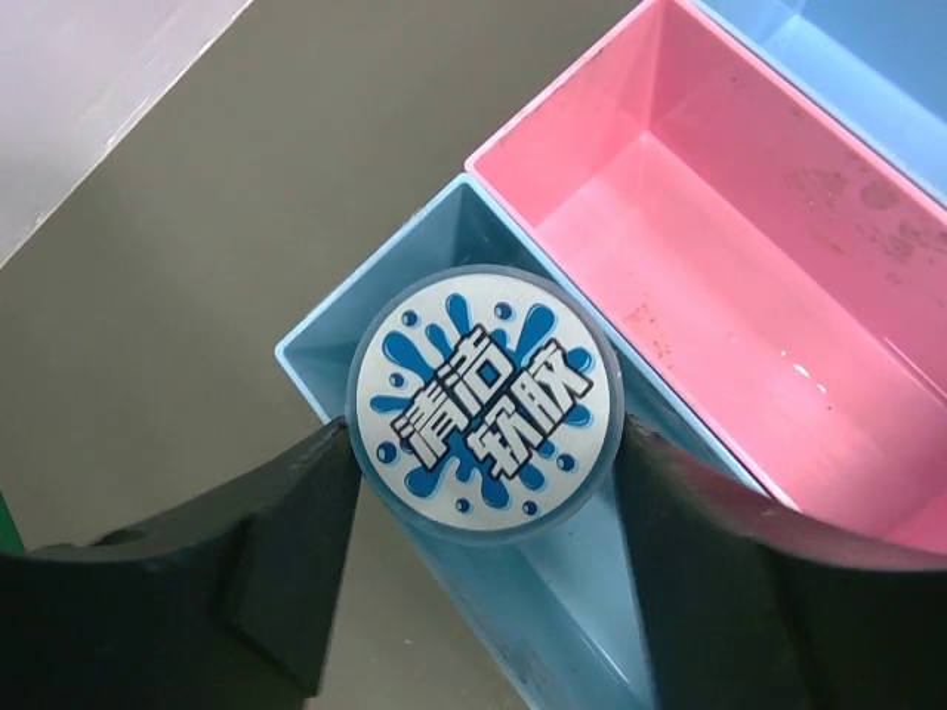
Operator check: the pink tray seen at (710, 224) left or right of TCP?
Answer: Easy: right.
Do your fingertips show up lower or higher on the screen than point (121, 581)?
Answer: The fingertips are higher in the image.
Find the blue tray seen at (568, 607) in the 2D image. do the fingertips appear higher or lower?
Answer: In the 2D image, the fingertips appear higher than the blue tray seen at (568, 607).
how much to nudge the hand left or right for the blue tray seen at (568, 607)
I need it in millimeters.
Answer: Best guess: 28 millimeters right.
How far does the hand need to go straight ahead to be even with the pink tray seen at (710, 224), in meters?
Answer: Roughly 0.083 meters ahead of the tips.
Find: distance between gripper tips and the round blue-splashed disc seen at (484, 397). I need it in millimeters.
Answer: About 19 millimeters straight-line.
